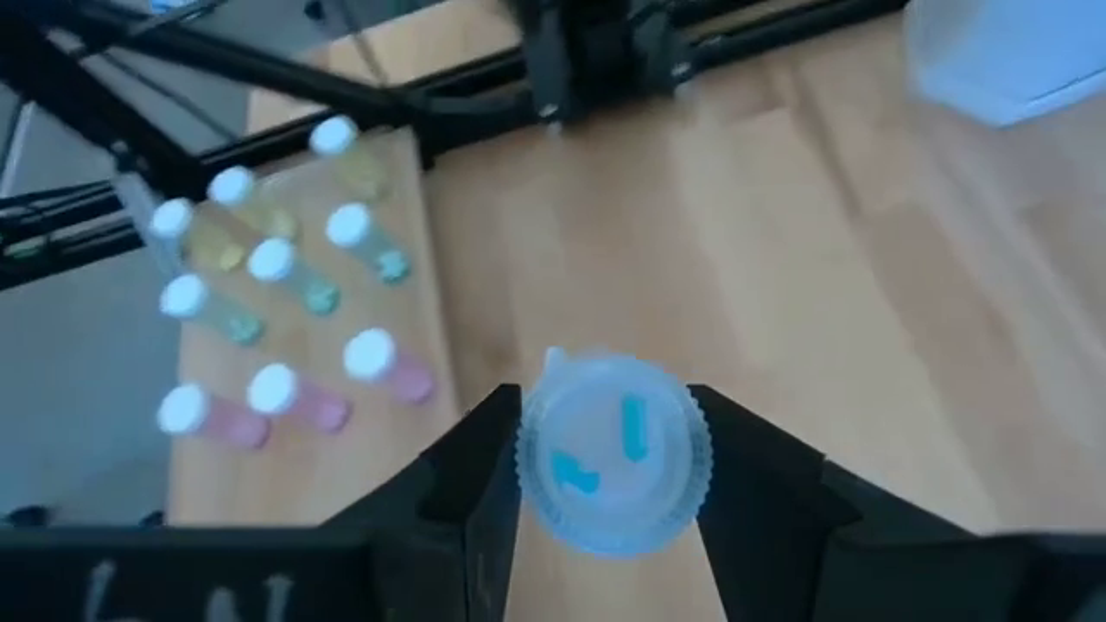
Which is closer to the camera if you compare the round cap located at (x=370, y=348) and the white-capped bottle located at (x=348, y=154)? -> the round cap
I'd like to know the width of the round cap located at (x=370, y=348). Answer in centimeters. -> about 2.8 centimeters
distance from the white-capped bottle located at (x=348, y=154) to the round cap located at (x=370, y=348)? Answer in centimeters. -> about 17.5 centimeters
